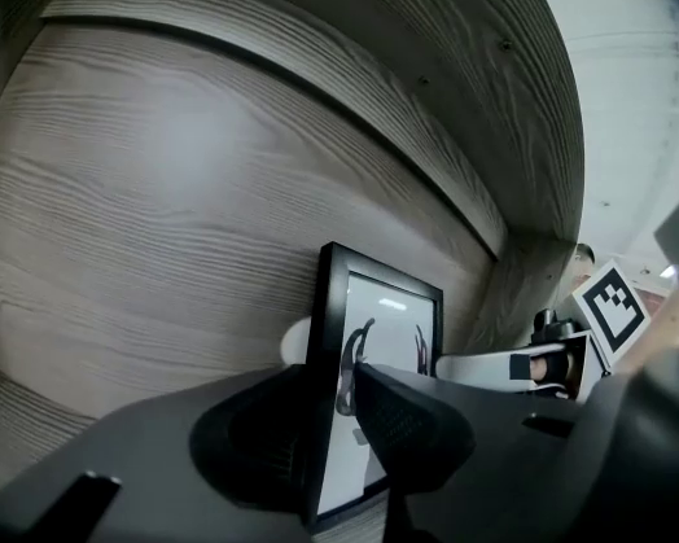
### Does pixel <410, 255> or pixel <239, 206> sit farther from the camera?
pixel <410, 255>

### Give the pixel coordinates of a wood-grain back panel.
<175, 218>

